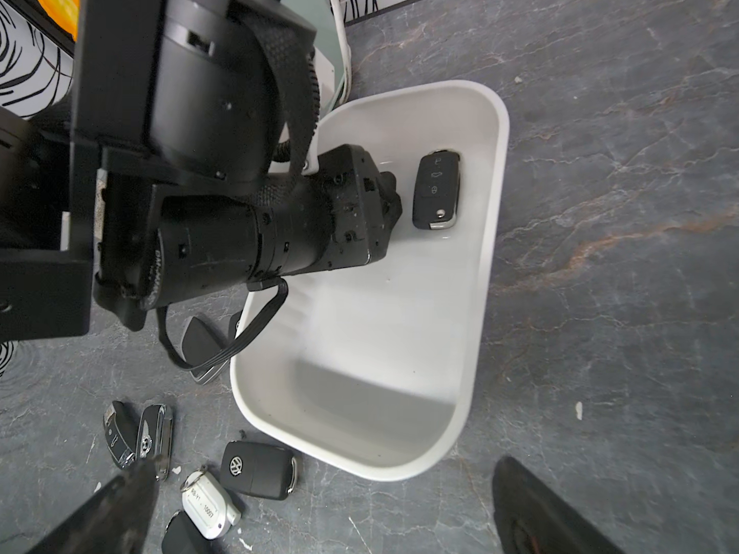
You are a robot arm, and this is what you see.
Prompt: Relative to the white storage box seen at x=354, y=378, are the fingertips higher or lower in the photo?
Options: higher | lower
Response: lower

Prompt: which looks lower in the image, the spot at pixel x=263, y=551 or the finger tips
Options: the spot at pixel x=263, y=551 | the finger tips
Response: the spot at pixel x=263, y=551

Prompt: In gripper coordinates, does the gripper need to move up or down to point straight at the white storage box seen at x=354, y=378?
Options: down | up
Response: down

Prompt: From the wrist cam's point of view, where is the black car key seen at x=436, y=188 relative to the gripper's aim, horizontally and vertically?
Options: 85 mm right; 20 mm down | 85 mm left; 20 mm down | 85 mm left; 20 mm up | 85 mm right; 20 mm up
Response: 85 mm right; 20 mm up

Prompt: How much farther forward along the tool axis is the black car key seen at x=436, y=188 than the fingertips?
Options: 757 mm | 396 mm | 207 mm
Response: 207 mm

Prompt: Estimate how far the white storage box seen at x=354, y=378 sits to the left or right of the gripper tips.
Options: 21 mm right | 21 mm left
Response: 21 mm right

